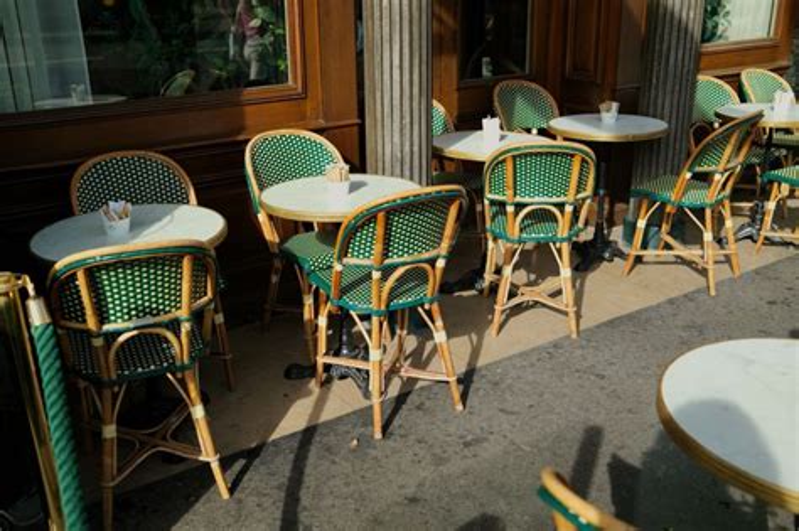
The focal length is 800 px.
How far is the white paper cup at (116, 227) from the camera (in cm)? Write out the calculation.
Endpoints: (103, 226), (130, 226)
Actual size ≈ 10.8 cm
Size in the image = 130 - 103 = 27 px
Depth = focal length · actual size / size in the image = 800 · 10.8 / 27 = 320.0 cm
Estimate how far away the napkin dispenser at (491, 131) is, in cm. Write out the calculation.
Endpoints: (488, 116), (492, 146)
Actual size ≈ 17.9 cm
Size in the image = √((492 - 488)² + (146 - 116)²) = 30 px
Depth = focal length · actual size / size in the image = 800 · 17.9 / 30 = 477.3 cm
